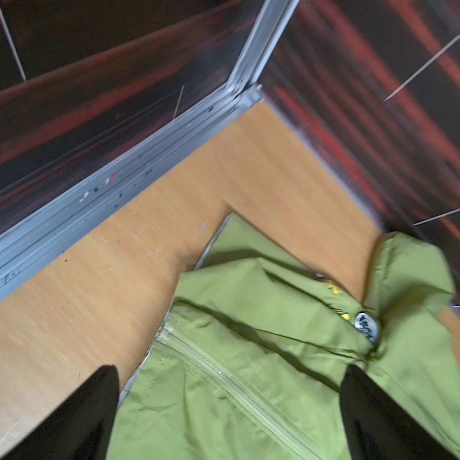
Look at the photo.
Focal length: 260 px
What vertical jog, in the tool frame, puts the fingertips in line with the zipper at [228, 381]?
Down 20.7 centimetres
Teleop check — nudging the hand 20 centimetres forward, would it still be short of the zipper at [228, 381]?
No
